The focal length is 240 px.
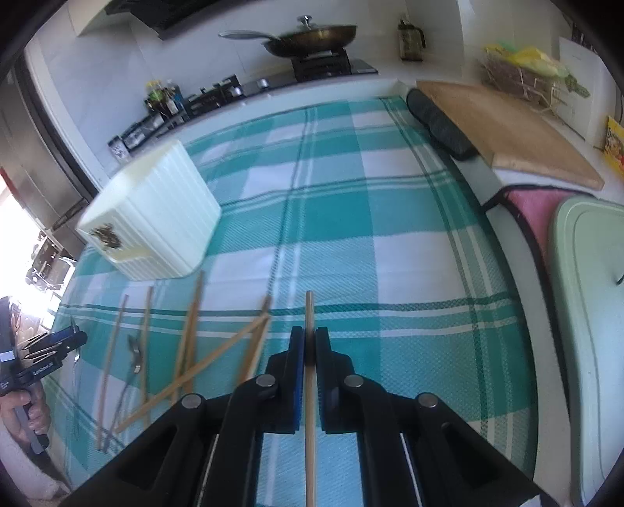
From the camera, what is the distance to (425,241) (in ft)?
0.675

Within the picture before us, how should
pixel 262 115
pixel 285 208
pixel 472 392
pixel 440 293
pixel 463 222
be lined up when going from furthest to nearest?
pixel 262 115 → pixel 285 208 → pixel 463 222 → pixel 440 293 → pixel 472 392

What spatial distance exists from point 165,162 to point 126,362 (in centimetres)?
23.4

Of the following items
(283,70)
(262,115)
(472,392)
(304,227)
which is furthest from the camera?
(283,70)

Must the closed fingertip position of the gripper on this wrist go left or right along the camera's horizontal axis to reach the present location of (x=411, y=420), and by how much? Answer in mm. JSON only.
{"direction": "right", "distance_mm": 30}

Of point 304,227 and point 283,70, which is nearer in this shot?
point 304,227

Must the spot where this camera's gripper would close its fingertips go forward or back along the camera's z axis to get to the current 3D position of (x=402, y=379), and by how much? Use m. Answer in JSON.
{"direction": "forward", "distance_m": 0.019}

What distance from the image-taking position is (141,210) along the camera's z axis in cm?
18.3

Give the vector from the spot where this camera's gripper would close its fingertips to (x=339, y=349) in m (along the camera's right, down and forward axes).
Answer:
(0.023, 0.024, 0.045)

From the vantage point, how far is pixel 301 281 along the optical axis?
218mm

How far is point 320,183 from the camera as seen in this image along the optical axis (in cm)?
29.4

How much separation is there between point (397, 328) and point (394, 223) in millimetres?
110

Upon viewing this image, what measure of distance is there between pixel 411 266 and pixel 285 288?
0.114m

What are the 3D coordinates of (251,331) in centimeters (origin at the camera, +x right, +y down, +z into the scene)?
(-4.9, 5.3, 20.0)

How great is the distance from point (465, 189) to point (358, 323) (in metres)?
0.195

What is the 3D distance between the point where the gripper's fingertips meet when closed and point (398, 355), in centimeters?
7.6

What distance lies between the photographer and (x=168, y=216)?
21.3 cm

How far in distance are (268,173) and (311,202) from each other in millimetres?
115

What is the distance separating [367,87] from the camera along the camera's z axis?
42.5 cm

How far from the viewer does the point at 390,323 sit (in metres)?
0.174

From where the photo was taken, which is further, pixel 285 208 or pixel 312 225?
pixel 285 208

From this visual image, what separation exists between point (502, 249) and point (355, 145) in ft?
0.871

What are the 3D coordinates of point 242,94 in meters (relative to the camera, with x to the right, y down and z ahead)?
(-0.197, -0.529, 0.564)

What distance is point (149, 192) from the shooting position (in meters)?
0.185

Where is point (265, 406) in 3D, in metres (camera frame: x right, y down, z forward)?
(-0.013, 0.043, 0.066)

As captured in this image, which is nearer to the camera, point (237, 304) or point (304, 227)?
point (237, 304)

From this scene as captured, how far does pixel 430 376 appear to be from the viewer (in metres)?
0.142
